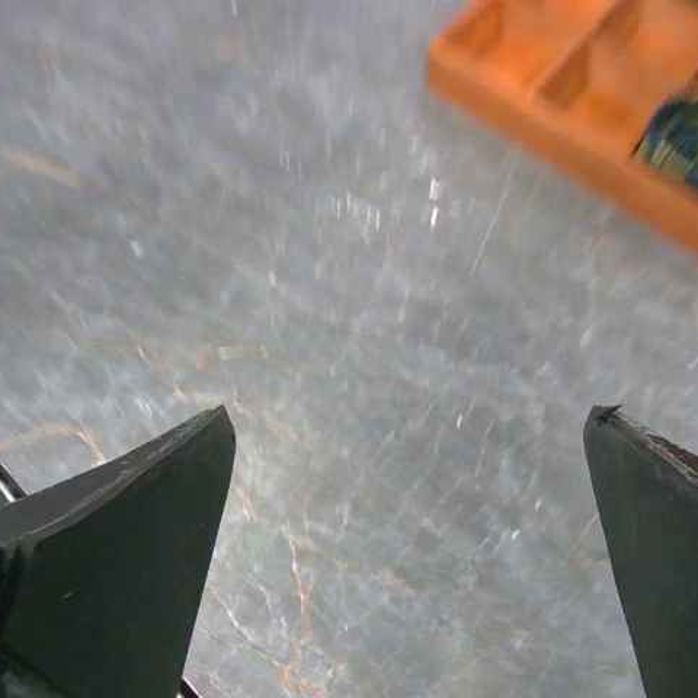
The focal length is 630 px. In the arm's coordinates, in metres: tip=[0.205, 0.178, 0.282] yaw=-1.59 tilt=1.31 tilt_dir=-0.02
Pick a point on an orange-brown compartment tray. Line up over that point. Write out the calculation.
Orange-brown compartment tray: at (560, 69)
Going straight down, the gripper lands at: (405, 553)
Error right in the picture ≈ 0.116 m
Error up in the picture ≈ 0.348 m
Picture right, in the arm's axes = (cos(yaw), sin(yaw)) = (cos(-1.59), sin(-1.59)) = (-0.019, -1.000)
Picture up, in the arm's axes = (-sin(yaw), cos(yaw)) = (1.000, -0.019)
Move = error right × picture right + error up × picture up = 0.116 × (-0.019, -1.000) + 0.348 × (1.000, -0.019) = (0.346, -0.123) m
Target = tip + move = (0.205, 0.178) + (0.346, -0.123) = (0.551, 0.055) m
Length of the move = √(0.346² + (-0.123)²) = 0.367 m
Lined up already (within 0.02 m)? 0.367 ≥ 0.02, so no
